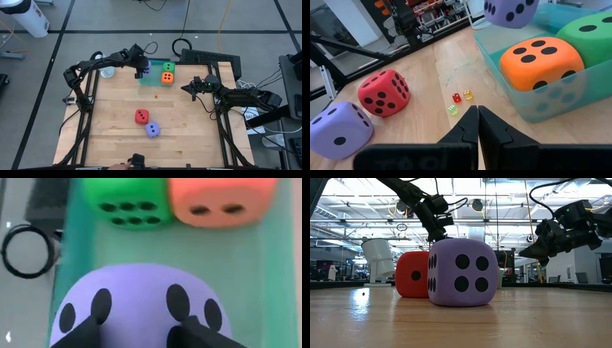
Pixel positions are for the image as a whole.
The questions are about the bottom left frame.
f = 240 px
> How much further along its pointing direction must the tool tip go to reach the level of the teal tray located at (x=265, y=280)? Answer in a sentence.
To be level with the teal tray located at (x=265, y=280), the gripper must still advance 105 mm.
> Q: fingertip offset to the purple die located at (x=136, y=306) in gripper frame? Answer in a sentence.
The fingertips will meet the purple die located at (x=136, y=306) after a gripper-frame move of 2 mm left, 12 mm up and 6 mm back.
> Tell me which way, left or right, the TCP should go for the teal tray located at (x=265, y=280). Answer in a sentence.
The teal tray located at (x=265, y=280) lies to the gripper's right.
